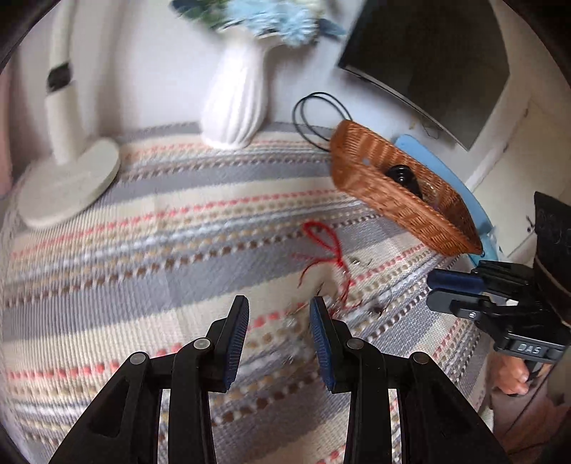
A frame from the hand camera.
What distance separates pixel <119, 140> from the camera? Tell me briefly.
Looks like 23.5 centimeters.
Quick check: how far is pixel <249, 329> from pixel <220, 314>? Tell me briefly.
Just about 2.4 centimeters.
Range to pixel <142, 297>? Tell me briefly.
I'd say 13.8 centimeters.
